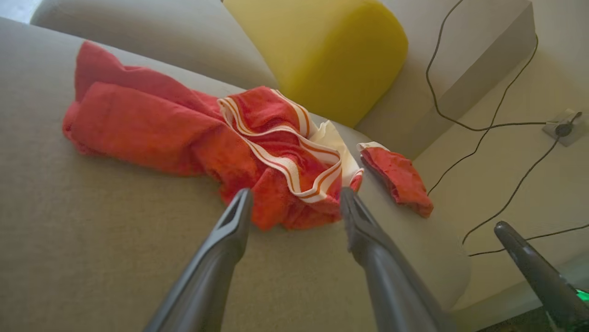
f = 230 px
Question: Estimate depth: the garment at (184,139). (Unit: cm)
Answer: 17.8 cm

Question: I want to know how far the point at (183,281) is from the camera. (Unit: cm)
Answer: 6.7 cm

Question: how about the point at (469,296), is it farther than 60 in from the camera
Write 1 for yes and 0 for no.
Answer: 0

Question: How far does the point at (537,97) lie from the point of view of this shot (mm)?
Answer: 704 mm

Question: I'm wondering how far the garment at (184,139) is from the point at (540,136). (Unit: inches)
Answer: 40.8 in

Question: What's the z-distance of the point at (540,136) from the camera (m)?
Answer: 0.692 m

